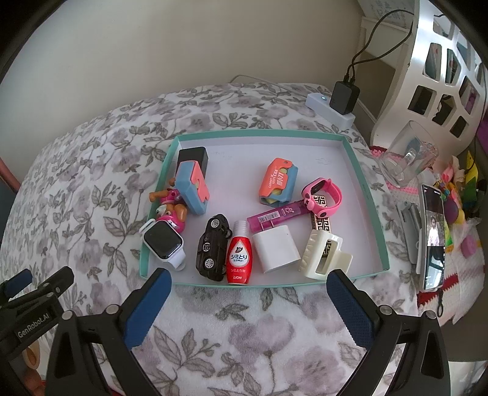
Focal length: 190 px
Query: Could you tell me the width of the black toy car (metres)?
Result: ~0.032 metres.
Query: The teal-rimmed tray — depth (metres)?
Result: ~0.233 metres.
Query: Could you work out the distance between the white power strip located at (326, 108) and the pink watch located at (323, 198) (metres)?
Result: ~0.239 metres.
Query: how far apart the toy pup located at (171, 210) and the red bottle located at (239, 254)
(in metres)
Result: ~0.096 metres.
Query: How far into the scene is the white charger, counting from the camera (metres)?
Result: ~0.192 metres.
